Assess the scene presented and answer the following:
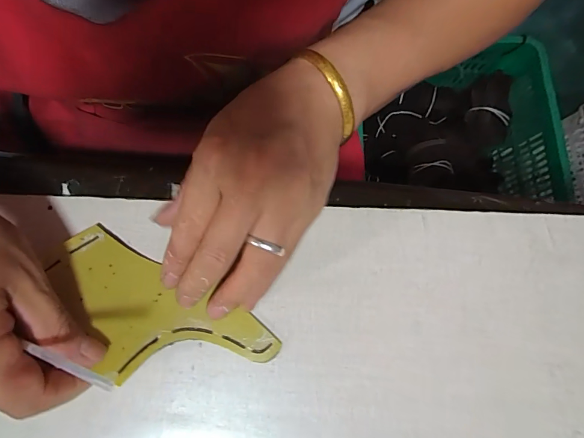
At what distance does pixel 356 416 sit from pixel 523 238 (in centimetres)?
15.5

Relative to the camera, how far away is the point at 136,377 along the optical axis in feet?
0.673

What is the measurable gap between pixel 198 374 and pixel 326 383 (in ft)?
0.246

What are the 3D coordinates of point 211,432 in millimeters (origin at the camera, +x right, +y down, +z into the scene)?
(-47, 121, 212)

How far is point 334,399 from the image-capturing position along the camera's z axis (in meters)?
0.229

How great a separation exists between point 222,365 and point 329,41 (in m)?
0.201

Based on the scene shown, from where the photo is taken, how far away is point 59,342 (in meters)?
0.172

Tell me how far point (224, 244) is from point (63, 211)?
0.115 m

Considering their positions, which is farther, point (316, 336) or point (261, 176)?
point (316, 336)

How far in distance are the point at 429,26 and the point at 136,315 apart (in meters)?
0.245

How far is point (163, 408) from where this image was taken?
0.208 m

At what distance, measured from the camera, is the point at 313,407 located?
0.225 metres

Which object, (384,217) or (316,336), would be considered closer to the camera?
(316,336)

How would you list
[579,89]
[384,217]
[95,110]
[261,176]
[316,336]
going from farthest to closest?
[579,89]
[95,110]
[384,217]
[316,336]
[261,176]

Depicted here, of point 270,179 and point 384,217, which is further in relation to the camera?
point 384,217

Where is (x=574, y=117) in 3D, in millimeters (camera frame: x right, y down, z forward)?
(592, -220, 927)

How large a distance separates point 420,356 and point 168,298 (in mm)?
156

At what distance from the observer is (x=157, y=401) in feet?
0.681

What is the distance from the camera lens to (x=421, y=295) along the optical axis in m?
0.250

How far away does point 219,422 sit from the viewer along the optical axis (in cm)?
21.4

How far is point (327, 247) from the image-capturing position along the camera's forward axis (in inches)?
9.71

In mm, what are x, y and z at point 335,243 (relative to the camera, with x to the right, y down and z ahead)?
(25, 16, 249)

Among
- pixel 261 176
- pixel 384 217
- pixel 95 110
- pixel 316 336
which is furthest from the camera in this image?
pixel 95 110
